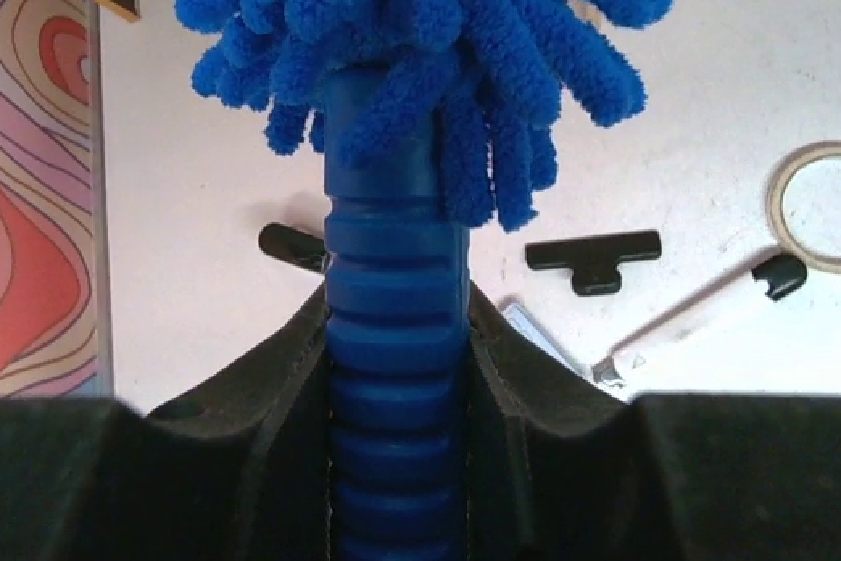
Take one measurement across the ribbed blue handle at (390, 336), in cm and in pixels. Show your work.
Real size ≈ 2.3 cm
Opposite edges: (327, 336), (466, 336)
Apparent size = 466 - 327 = 139 px
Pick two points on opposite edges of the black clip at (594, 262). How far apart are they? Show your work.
Real size ≈ 4.4 cm
Opposite edges: (592, 238), (598, 294)
Apparent size = √((598 - 592)² + (294 - 238)²) = 56 px
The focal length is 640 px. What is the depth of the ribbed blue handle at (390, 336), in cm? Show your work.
Depth = focal length × real size / apparent size = 640 × 2.3 / 139 = 10.6 cm
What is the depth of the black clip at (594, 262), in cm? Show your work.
Depth = focal length × real size / apparent size = 640 × 4.4 / 56 = 50.3 cm
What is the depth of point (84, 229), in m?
0.684
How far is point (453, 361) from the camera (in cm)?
10.6
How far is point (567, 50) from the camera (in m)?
0.094
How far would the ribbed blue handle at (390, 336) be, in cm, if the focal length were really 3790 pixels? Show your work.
Depth = focal length × real size / apparent size = 3790 × 2.3 / 139 = 62.7 cm
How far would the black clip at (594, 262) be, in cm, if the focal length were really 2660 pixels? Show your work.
Depth = focal length × real size / apparent size = 2660 × 4.4 / 56 = 209.0 cm
